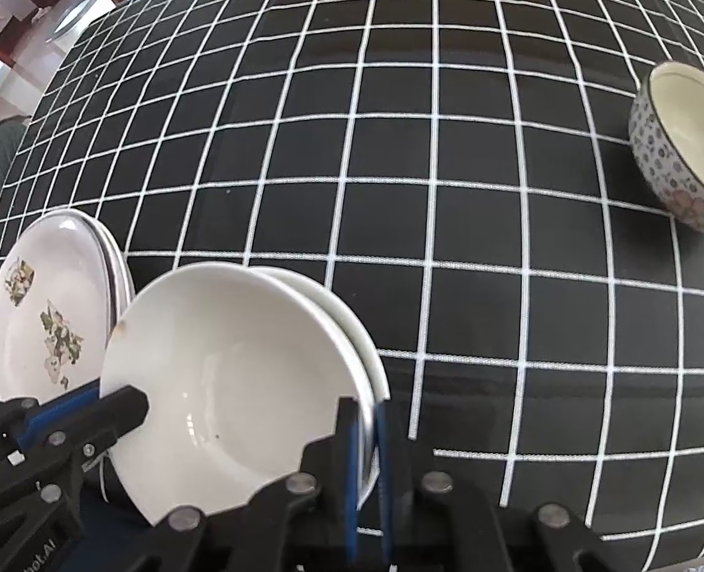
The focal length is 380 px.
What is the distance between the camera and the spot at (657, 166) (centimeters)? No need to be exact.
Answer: 14 cm
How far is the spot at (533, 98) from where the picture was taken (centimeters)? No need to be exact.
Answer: 20 cm
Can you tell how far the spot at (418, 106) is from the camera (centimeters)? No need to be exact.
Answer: 22 cm
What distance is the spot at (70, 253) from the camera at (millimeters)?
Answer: 222 mm
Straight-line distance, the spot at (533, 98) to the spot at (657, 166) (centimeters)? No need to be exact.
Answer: 10 cm
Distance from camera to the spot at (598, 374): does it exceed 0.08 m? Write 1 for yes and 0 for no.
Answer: 1
